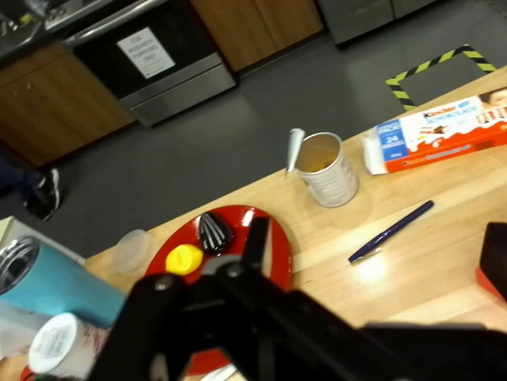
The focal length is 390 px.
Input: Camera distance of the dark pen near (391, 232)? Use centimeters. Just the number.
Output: 53.9
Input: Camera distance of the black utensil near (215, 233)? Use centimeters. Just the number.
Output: 62.0
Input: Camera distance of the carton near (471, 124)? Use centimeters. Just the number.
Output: 56.5
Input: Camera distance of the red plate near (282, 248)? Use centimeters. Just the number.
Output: 58.5
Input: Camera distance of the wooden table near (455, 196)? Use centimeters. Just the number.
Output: 54.3
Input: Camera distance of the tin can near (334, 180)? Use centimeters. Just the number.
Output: 54.9
